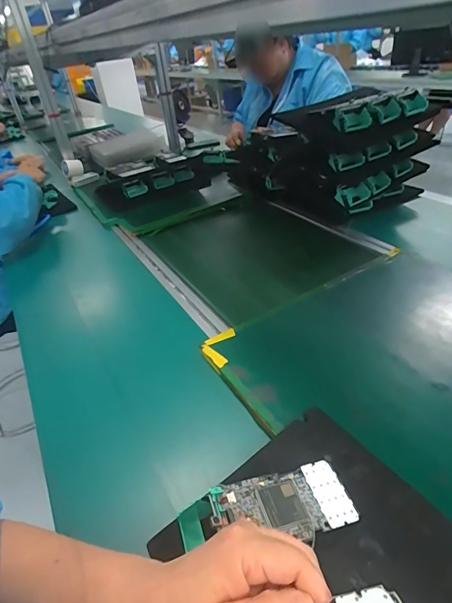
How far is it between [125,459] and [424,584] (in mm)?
1074

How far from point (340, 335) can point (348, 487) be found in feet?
0.847

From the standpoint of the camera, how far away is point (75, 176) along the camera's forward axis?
4.835ft

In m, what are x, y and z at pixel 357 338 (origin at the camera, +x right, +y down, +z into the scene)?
(0.211, 0.059, 0.586)

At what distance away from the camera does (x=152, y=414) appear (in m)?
1.198

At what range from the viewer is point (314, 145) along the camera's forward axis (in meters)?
1.007

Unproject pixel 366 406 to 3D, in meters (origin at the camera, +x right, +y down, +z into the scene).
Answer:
(0.192, 0.143, 0.498)

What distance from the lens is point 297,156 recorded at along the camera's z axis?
1.063 metres

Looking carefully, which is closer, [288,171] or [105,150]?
[288,171]

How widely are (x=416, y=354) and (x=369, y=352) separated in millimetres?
68

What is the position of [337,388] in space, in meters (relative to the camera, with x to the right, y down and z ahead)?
(0.161, 0.125, 0.524)

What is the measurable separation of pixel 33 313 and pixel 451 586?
1.202m

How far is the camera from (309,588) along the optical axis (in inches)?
8.56

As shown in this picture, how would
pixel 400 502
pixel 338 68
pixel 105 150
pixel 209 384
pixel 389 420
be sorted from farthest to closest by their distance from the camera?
pixel 105 150, pixel 338 68, pixel 209 384, pixel 389 420, pixel 400 502

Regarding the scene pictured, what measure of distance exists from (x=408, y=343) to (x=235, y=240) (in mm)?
667

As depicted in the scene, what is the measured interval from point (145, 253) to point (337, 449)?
0.722m

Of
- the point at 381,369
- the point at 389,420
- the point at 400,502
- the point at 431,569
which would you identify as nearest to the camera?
the point at 431,569

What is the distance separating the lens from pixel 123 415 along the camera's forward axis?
1245 mm

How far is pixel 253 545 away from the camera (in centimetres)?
22.4

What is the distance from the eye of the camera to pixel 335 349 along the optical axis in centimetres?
57.2

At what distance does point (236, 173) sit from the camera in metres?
1.383

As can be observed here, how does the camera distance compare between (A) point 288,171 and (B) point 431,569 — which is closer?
(B) point 431,569

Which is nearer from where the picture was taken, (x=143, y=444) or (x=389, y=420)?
(x=389, y=420)
